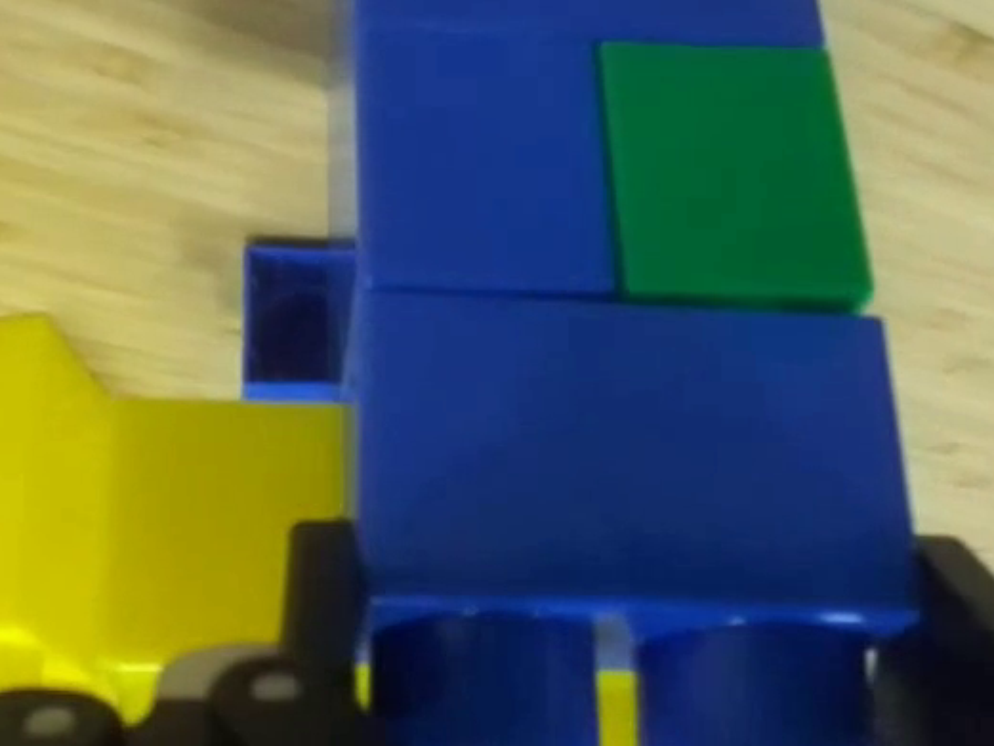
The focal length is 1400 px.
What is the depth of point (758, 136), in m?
0.176
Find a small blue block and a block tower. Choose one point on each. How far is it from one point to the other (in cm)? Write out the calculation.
Small blue block: at (296, 271), depth ≈ 29.0 cm
Block tower: at (619, 386), depth ≈ 16.0 cm
Difference in the image plane ≈ 5.3 cm
Depth difference = 29.0 - 16.0 = 13.0 cm
Total distance = √(difference in the image plane² + depth difference²) = √(5.3² + 13.0²) = 14.0 cm
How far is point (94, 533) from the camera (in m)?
0.338
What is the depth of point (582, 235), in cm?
16.9
